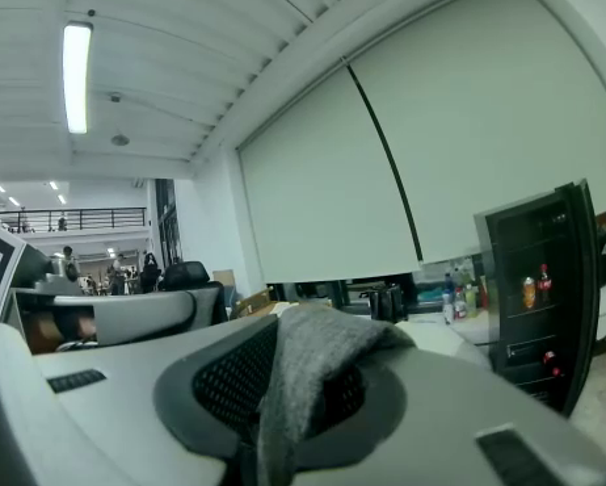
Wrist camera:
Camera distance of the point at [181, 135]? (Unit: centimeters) 215.2 centimeters
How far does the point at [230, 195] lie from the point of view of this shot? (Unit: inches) 89.2 inches
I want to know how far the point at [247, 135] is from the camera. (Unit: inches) 85.9 inches
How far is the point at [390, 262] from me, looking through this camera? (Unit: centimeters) 140.9 centimeters
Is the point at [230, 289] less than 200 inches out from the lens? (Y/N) Y
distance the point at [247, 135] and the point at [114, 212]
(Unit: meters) 6.689 meters
